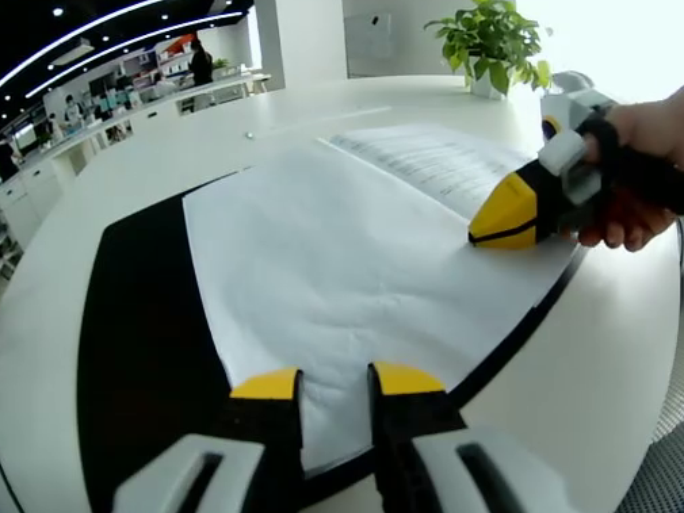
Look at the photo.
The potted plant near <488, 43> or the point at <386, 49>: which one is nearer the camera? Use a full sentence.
Of the potted plant near <488, 43> and the point at <386, 49>, the shallower in depth is the potted plant near <488, 43>.
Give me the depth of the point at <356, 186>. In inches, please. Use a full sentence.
In camera coordinates, the point at <356, 186> has a depth of 9.6in.
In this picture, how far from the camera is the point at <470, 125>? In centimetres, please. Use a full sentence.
In camera coordinates, the point at <470, 125> has a depth of 42.2cm.
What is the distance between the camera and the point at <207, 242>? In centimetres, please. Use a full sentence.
From the viewpoint of this photo, the point at <207, 242> is 20.8cm away.
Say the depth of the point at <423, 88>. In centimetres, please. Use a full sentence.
The camera sees the point at <423, 88> at a depth of 76.0cm.
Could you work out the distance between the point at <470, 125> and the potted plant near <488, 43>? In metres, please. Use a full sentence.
The estimated distance from the potted plant near <488, 43> to the point at <470, 125> is 0.415m.
